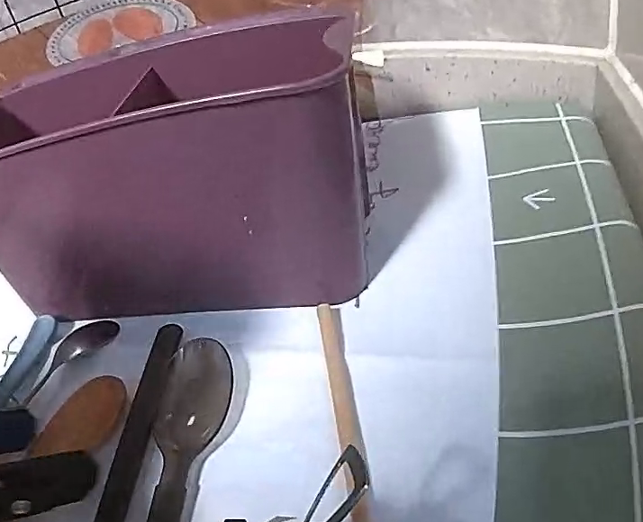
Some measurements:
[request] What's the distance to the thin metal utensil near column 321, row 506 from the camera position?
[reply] 17.1 centimeters from the camera.
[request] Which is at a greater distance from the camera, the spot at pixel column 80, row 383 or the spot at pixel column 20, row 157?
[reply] The spot at pixel column 80, row 383, I'd say.
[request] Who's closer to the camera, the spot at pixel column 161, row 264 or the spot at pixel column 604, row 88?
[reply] the spot at pixel column 161, row 264
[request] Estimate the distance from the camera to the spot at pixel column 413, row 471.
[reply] Roughly 17.5 centimeters.
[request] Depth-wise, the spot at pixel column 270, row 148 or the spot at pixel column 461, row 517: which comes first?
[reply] Pretty sure it's the spot at pixel column 461, row 517.
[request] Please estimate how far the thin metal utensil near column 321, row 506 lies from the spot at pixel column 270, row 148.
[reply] It comes to 12.3 centimeters.
